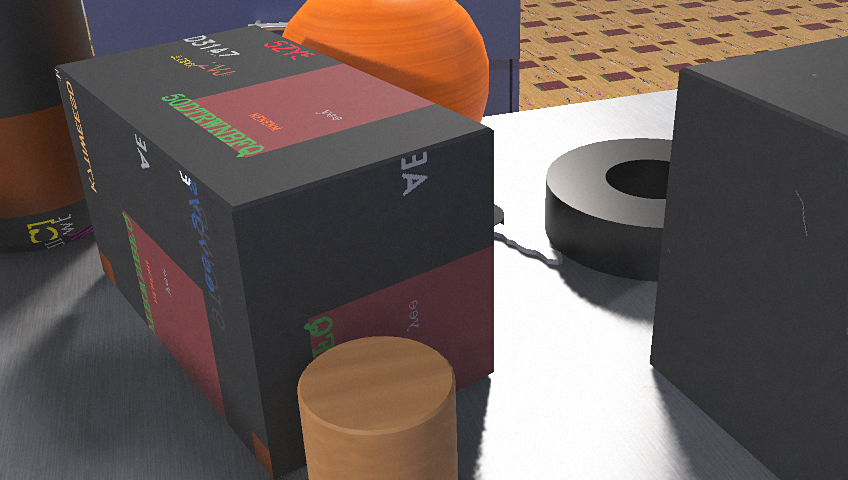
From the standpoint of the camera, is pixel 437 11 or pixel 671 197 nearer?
pixel 671 197

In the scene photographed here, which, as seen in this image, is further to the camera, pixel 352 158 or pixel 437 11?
pixel 437 11

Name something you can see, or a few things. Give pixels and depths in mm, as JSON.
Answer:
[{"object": "box", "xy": [282, 216], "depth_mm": 181}]

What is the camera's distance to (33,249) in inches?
12.22

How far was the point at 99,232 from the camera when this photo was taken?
0.927 ft

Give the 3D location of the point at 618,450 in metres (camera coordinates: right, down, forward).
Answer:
(0.046, 0.050, 0.213)

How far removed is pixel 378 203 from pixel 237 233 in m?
0.033

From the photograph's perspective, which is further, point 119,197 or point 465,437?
point 119,197

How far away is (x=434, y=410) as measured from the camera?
177 mm

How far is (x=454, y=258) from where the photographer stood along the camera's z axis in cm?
21.5

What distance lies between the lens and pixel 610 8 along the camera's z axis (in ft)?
13.632

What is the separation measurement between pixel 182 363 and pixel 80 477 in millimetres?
43

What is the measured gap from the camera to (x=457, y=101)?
31.7 cm

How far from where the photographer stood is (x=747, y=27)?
12.447 ft

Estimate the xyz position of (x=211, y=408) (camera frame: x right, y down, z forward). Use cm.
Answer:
(-5.5, 4.4, 23.3)

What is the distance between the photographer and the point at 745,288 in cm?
19.8

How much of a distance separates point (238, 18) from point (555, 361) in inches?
46.81

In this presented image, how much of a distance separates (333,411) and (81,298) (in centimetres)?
14.0
